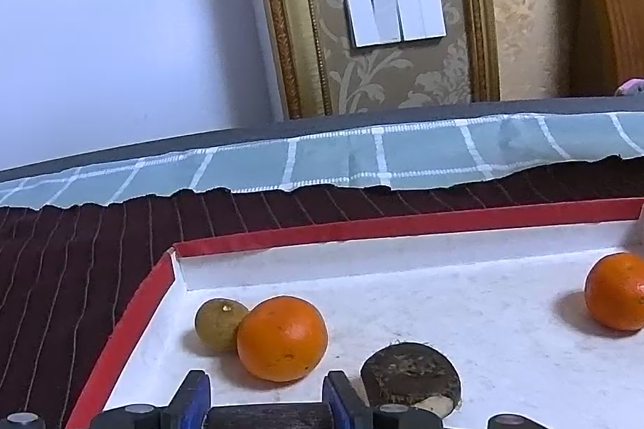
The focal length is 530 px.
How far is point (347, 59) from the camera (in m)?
0.836
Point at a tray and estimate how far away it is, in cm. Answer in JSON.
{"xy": [478, 285], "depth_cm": 29.2}
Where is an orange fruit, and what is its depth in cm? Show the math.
Position in the image: (280, 339)
Endpoints: (240, 360), (323, 319)
Span in pixels = sqrt((323 - 240)**2 + (360 - 319)**2) = 93 px
Real span ~ 4.4 cm
Distance from the camera = focal length * real span / span in pixels = 530 * 4.4 / 93 = 25.1 cm
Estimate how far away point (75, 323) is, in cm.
33.2
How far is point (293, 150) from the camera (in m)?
0.545
